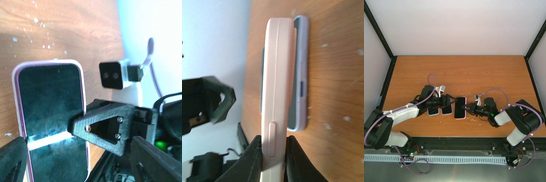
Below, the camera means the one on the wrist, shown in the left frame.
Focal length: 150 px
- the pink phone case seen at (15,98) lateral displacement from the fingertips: left by 5 centimetres
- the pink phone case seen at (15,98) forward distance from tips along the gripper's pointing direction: 4 centimetres
